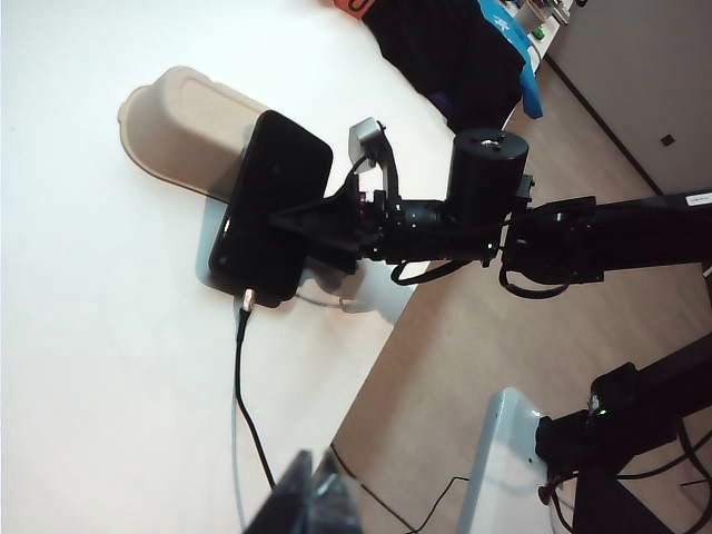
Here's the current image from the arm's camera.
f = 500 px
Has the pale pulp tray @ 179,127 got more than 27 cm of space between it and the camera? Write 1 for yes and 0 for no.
1
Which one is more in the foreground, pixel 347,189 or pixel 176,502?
Pixel 176,502.
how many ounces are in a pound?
there are 16 ounces in a pound.
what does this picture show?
a black robot arm with its gripper at a dark phone-like device that's plugged into a cable and resting against a beige container on a white table.
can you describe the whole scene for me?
a black robot arm reaches over a white table and its gripper is at a dark, phone-like device with a cable plugged into it. the device is leaning on a beige molded container, and there's some dark fabric at the far side of the table. past the table edge you can see a tan floor, more black robot parts and some loose cables.
